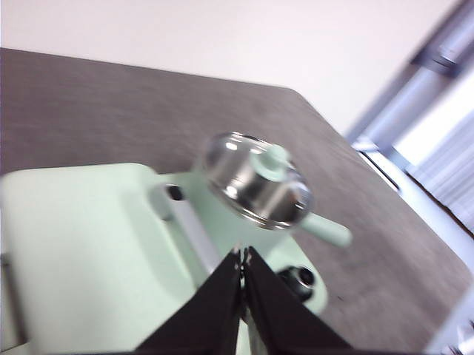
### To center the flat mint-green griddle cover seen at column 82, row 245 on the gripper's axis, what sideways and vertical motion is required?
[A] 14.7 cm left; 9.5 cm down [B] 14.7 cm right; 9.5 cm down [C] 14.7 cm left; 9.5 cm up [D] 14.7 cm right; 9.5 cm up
A

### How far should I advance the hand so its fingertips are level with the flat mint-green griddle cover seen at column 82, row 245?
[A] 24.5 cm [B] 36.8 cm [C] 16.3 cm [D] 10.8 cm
C

